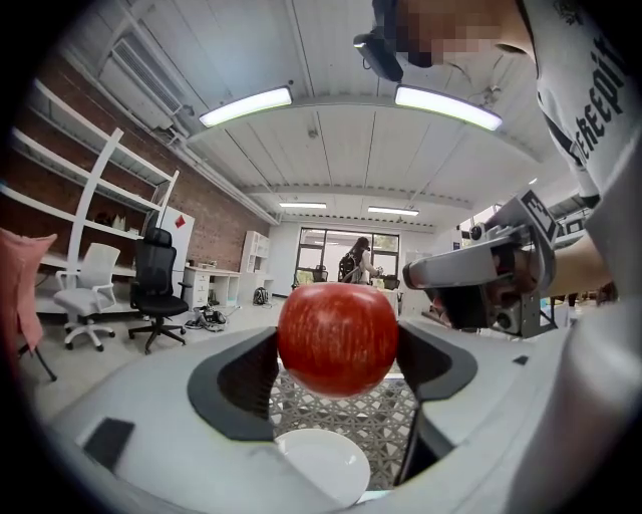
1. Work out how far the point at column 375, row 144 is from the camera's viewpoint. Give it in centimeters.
167.1 cm.
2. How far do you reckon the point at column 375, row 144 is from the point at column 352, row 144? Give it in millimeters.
Just about 302 mm.
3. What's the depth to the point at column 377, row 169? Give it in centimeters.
About 218.0 cm from the camera.
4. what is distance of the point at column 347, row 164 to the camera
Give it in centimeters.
Around 213.8 cm.
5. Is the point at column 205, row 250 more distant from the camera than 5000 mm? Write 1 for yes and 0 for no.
0
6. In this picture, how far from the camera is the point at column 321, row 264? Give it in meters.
Close to 4.317 m.
